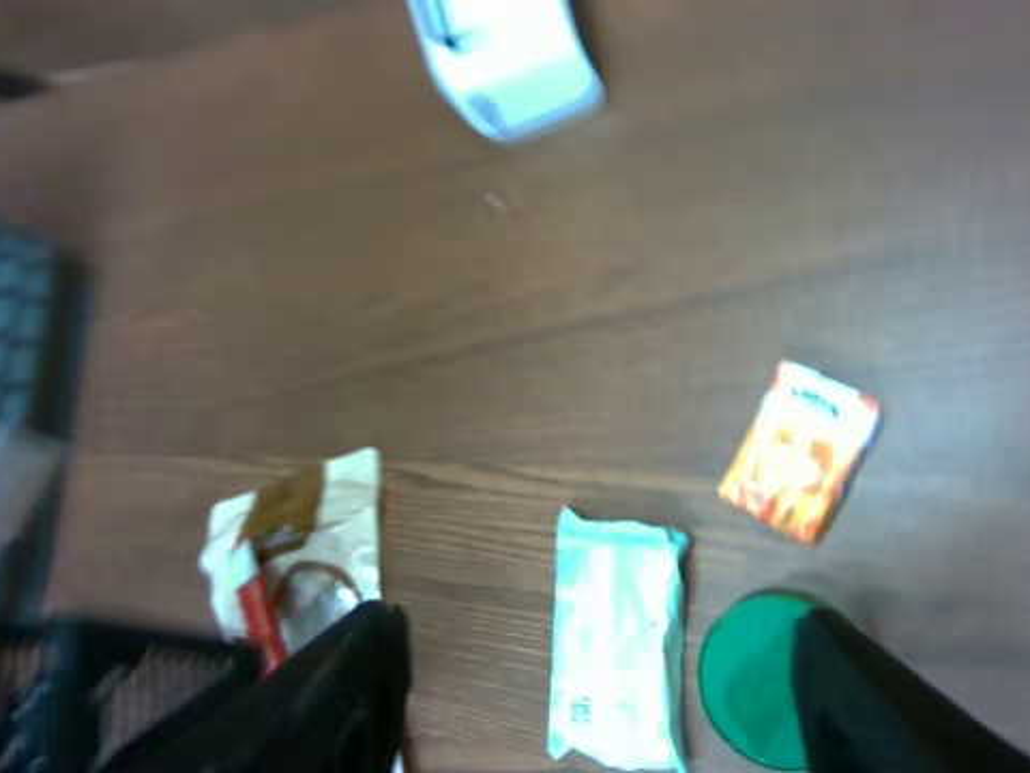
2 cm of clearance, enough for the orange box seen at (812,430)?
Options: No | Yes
No
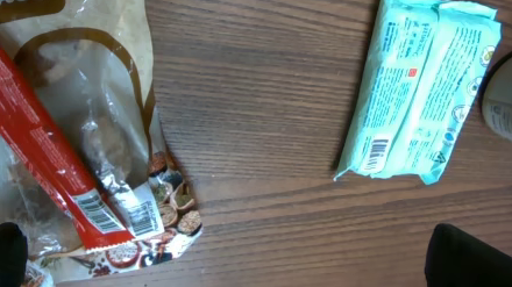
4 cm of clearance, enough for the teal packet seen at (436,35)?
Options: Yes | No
No
